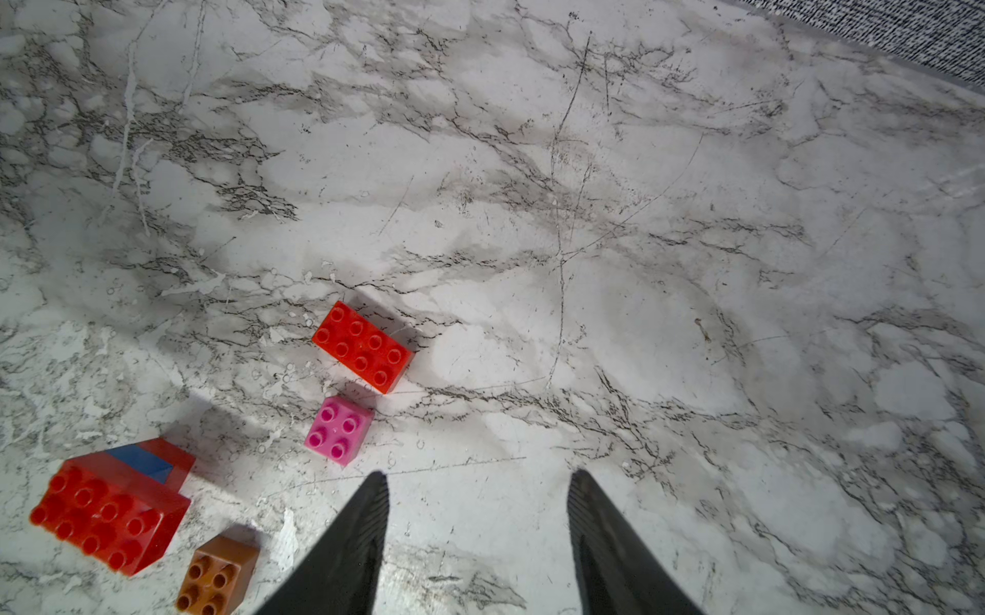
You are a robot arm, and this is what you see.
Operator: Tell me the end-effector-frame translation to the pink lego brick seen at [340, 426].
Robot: Left: 9.5 cm, then down: 8.6 cm, then forward: 10.6 cm
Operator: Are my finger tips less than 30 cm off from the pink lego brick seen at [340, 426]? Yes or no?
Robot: Yes
